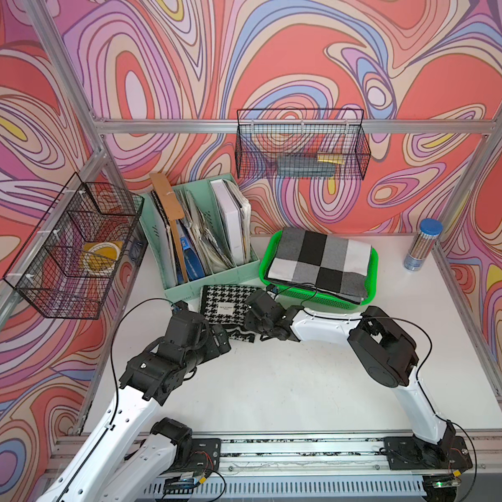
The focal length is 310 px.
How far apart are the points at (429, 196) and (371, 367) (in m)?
0.830
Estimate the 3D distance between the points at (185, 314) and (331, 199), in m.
0.751
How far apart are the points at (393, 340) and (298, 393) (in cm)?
38.4
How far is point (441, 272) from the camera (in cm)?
112.9
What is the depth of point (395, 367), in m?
0.541
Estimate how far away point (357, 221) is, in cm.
122.6
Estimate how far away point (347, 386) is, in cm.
85.7
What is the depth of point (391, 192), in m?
1.123
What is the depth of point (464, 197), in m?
1.089
